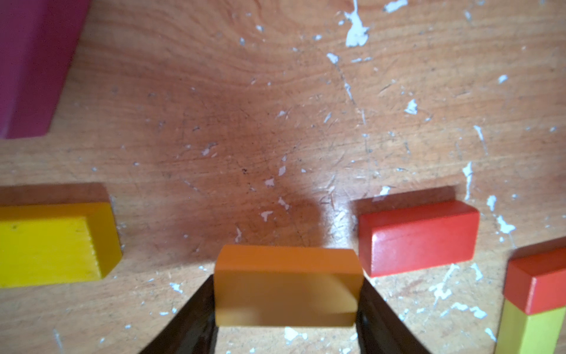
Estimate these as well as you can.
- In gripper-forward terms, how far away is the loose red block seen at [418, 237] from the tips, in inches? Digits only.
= 0.5
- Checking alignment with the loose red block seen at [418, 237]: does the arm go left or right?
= right
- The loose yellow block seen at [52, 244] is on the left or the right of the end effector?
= left
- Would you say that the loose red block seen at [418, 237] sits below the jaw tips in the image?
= No
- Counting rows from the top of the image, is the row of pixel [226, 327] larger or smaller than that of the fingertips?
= Larger
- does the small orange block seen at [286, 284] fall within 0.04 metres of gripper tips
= Yes
